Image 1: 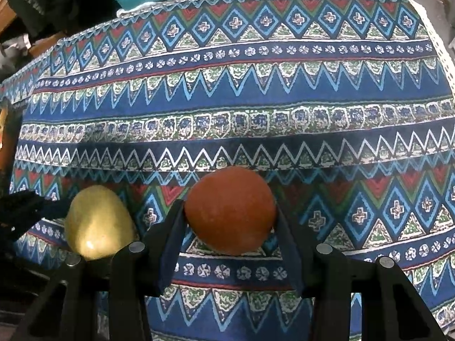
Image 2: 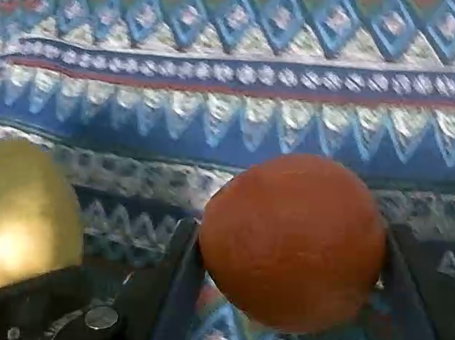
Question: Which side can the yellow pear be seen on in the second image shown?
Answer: Left

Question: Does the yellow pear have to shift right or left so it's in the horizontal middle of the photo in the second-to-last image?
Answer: Right

